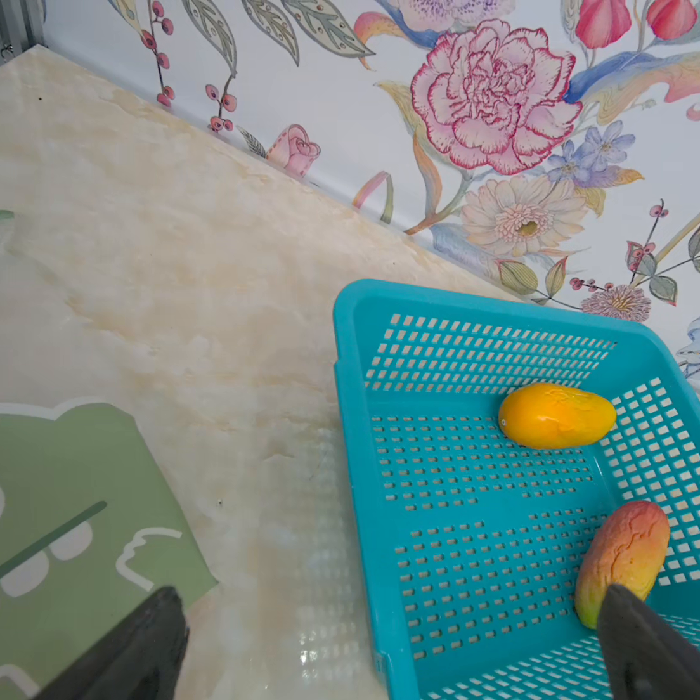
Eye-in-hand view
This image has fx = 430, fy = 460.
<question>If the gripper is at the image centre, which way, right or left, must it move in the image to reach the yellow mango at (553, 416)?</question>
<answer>Right.</answer>
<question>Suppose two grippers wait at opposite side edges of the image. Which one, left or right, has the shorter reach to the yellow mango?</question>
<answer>Right.</answer>
